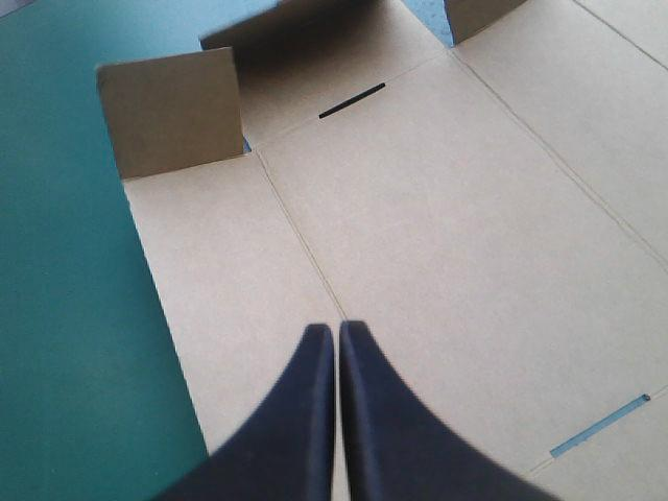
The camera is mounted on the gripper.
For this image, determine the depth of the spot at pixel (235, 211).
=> 0.378 m
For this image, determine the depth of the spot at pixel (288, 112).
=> 0.418 m
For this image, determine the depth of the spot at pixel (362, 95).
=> 0.412 m
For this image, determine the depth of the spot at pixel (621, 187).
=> 0.330 m
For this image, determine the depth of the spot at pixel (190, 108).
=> 0.366 m
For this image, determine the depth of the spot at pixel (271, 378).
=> 0.312 m
